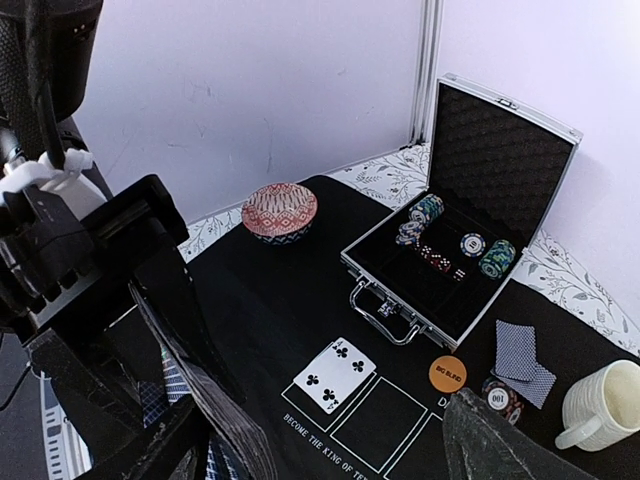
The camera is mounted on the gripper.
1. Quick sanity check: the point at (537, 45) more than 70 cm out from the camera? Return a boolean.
false
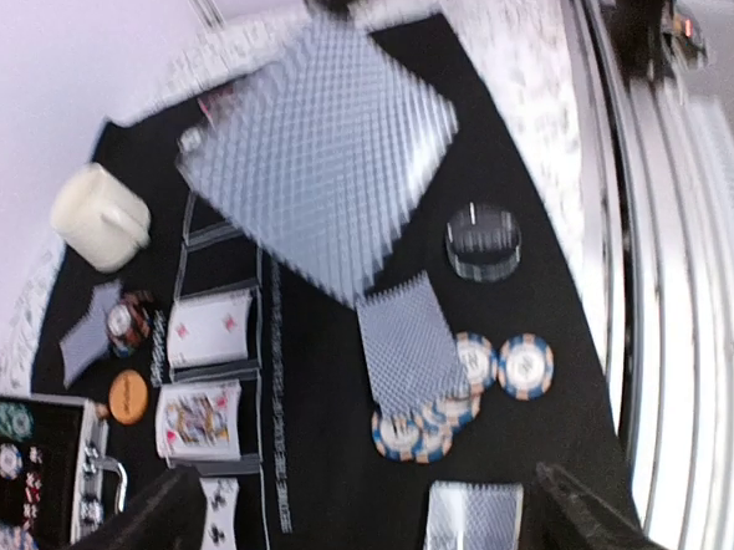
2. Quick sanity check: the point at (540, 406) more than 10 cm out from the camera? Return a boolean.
true
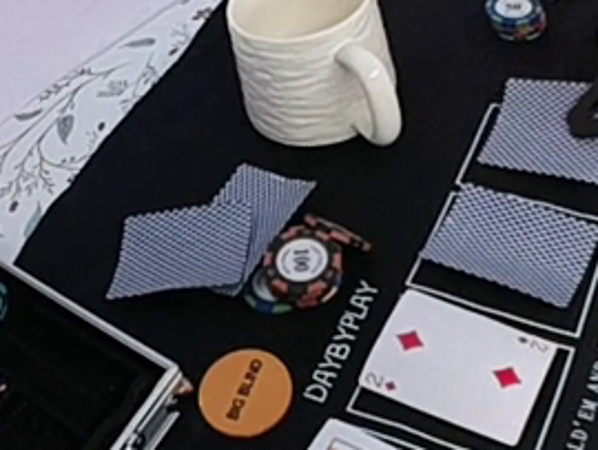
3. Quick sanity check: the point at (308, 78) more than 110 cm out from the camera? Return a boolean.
false
